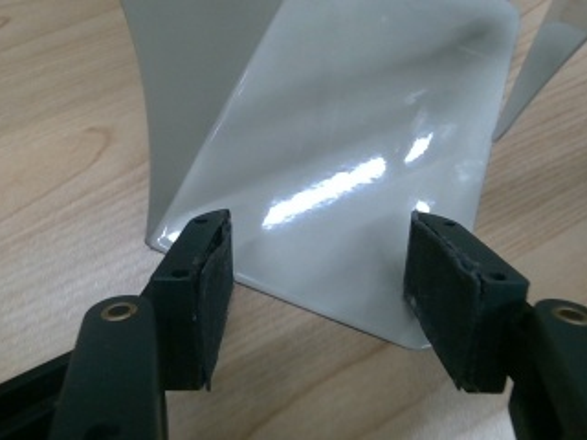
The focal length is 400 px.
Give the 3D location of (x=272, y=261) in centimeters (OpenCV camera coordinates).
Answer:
(-0.6, 1.1, 11.1)

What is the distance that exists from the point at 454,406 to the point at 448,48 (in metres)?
0.117

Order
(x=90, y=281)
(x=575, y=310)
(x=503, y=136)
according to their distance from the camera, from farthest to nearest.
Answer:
(x=503, y=136) > (x=90, y=281) > (x=575, y=310)

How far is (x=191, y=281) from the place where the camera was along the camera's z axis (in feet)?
0.220

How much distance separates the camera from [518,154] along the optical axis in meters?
0.129

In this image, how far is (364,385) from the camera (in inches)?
3.95

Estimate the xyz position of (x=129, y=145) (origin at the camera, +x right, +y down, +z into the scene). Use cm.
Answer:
(-5.1, -2.3, 12.2)

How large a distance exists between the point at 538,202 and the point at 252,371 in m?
0.098

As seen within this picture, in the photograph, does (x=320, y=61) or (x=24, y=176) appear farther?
(x=320, y=61)

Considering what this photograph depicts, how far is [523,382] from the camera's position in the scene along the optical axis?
2.54 inches

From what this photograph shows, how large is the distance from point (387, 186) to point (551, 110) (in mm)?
66

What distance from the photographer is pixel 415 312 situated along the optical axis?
10.4 centimetres

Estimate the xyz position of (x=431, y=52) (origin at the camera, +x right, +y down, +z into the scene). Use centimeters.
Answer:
(4.9, -6.0, 14.2)

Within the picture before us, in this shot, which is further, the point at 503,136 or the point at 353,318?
the point at 503,136

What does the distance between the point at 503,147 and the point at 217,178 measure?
9.2 cm

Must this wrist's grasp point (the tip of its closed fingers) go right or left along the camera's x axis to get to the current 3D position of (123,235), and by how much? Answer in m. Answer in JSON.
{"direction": "left", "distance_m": 0.055}

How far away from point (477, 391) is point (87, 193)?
4.35 inches

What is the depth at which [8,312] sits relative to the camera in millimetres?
102

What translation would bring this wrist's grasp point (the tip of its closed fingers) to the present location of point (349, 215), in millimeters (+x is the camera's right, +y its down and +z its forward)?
(10, -9, 3)

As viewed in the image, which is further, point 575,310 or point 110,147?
point 110,147

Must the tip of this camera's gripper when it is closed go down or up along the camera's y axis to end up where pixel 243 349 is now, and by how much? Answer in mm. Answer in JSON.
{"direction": "down", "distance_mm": 26}

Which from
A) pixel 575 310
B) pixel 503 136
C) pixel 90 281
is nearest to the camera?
pixel 575 310

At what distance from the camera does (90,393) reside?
0.049 metres

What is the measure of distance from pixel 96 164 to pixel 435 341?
0.105 metres

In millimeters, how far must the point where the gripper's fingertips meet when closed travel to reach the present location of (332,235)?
6

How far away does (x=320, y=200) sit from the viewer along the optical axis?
11.8cm

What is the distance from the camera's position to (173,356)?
0.069 metres
